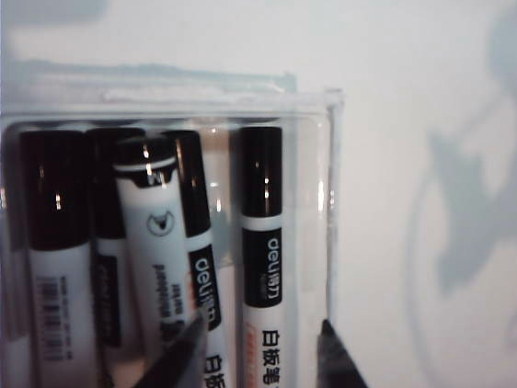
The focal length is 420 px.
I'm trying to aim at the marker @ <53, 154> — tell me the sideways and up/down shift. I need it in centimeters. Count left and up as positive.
5.5, 3.0

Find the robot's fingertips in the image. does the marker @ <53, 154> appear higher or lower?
higher

